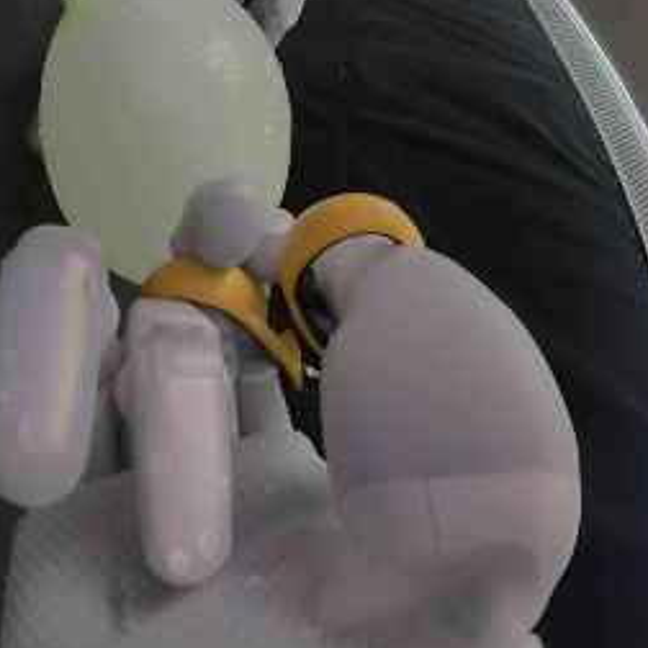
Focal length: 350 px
1. Give me the difference in range between the spot at pixel column 351, row 173 and the balloon at column 160, row 114, the first being farther. (in cm)
77.0 cm
2. Give the depth of the spot at pixel column 299, row 114 relative to the camera. (in cm)
91.6 cm
3. How far away from the viewer does the spot at pixel column 474, row 235 sit? (in cm)
94.7 cm
4. Please report the distance between the lens and the spot at pixel column 39, row 212. (in cm)
17.5 cm
5. Not the pixel distance, the real one: how far is the balloon at column 160, row 114 from the spot at pixel column 351, row 173? (in cm)
82.3 cm
6. Measure how far the spot at pixel column 173, row 39 and the spot at pixel column 39, row 212 are from each other. (in cm)
13.7 cm
7. Guess how far the spot at pixel column 21, row 11 is from the lens. (in cm)
11.4 cm
8. How far away from the viewer does the spot at pixel column 479, row 32 sit? (in cm)
136.1 cm
